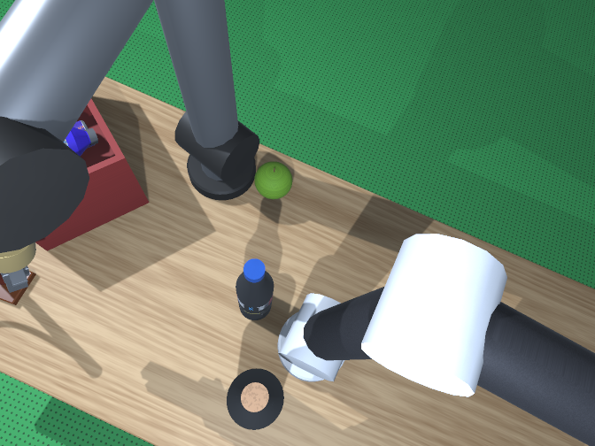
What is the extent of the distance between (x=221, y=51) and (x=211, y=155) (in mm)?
226

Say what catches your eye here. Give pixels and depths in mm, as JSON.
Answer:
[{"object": "bottle", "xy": [254, 290], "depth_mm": 639}]

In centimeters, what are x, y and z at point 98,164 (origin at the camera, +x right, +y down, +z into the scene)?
(-32.0, -9.5, 70.3)

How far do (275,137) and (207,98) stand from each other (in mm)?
1066

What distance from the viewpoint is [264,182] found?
0.837 m

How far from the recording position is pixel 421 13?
2023 mm

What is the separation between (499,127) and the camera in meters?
1.796

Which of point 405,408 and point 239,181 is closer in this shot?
point 405,408

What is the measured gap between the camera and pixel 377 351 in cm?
34.9

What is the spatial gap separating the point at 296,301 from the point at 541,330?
0.517m

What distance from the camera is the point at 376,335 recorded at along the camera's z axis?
1.086ft

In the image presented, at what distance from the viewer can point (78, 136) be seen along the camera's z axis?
0.807 m

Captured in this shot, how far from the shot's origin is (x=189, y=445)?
2.321 feet

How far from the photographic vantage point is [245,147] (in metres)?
0.775

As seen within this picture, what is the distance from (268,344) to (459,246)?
518mm

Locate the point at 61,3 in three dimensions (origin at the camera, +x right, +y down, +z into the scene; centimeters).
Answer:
(-18.2, -17.0, 33.9)

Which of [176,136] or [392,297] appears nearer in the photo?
[392,297]

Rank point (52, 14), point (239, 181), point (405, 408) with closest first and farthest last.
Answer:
point (52, 14), point (405, 408), point (239, 181)
